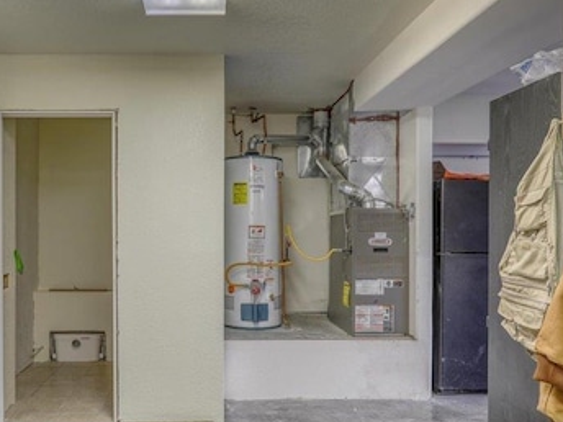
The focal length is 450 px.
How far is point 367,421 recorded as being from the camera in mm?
3196

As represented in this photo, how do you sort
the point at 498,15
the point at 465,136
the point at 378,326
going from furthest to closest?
the point at 465,136 → the point at 378,326 → the point at 498,15

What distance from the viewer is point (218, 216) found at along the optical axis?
301 centimetres

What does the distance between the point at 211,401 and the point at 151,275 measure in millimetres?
954

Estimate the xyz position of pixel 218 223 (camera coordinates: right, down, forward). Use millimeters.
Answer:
(-446, 87, 3007)

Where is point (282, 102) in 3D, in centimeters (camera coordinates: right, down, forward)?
(-3, -100, 427)

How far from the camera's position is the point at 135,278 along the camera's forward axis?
2.90m

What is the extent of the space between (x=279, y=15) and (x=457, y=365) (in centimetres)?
299

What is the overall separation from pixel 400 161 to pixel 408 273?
0.98m

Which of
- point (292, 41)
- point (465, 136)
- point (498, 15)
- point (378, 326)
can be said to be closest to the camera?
point (498, 15)

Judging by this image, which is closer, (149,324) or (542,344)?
(542,344)

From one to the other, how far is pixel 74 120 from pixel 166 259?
7.71 ft

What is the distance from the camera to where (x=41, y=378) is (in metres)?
3.63

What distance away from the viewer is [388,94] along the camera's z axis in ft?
11.1

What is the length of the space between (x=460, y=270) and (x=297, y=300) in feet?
5.06

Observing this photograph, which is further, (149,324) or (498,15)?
(149,324)

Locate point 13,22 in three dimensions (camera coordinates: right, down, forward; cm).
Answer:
(-152, -107, 239)

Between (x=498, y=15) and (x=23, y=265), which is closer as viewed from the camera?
(x=498, y=15)

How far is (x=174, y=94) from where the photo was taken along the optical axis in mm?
2993

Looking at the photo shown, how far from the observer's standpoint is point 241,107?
4.39 metres

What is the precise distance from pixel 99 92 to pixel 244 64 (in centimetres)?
103

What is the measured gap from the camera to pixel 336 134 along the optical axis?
4278 mm

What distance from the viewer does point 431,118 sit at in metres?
3.90
